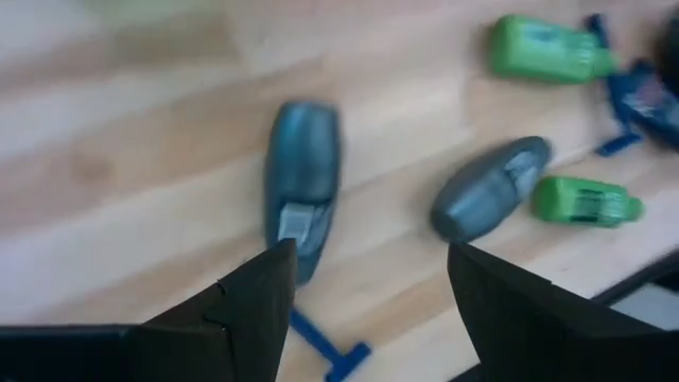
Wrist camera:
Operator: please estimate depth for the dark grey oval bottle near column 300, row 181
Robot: The dark grey oval bottle near column 300, row 181 is at a depth of 7.3 in.
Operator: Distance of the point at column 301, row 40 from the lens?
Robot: Along the camera's viewing axis, the point at column 301, row 40 is 8.3 in out.
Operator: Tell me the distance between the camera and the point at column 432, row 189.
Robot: The distance from the camera to the point at column 432, row 189 is 10.0 in.
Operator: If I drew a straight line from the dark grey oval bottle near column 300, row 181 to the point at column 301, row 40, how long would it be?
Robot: The distance of the dark grey oval bottle near column 300, row 181 from the point at column 301, row 40 is about 3.6 in.
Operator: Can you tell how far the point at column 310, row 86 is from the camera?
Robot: The camera's distance to the point at column 310, row 86 comes out to 8.5 in.
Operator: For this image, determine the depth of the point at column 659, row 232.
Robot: The camera is separated from the point at column 659, row 232 by 13.2 in.
